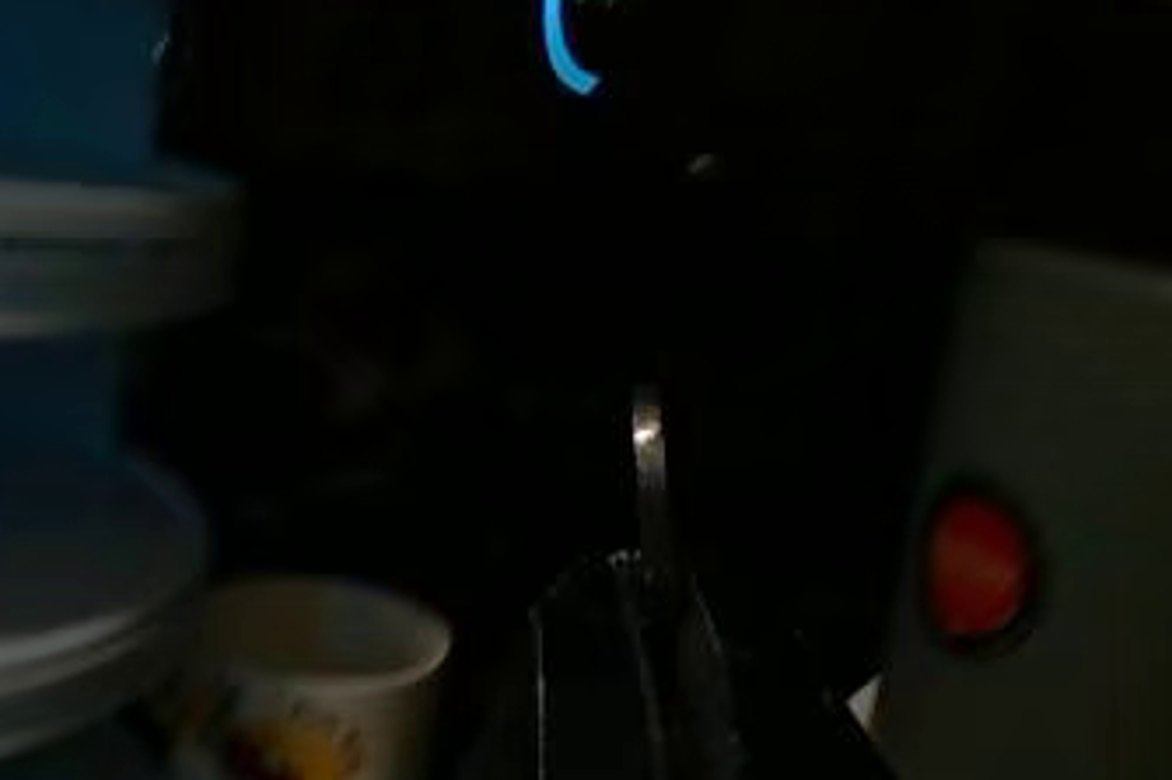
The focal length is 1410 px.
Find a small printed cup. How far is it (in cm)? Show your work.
Pixel: (306, 718)
Opposite edges: (179, 719), (423, 763)
Span in the image = √((423 - 179)² + (763 - 719)²) = 248 px
Real span ≈ 7.7 cm
Depth = focal length × real span / span in the image = 1410 × 7.7 / 248 = 43.8 cm
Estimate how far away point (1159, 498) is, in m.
0.317
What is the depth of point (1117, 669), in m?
0.324
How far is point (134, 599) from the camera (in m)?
0.376
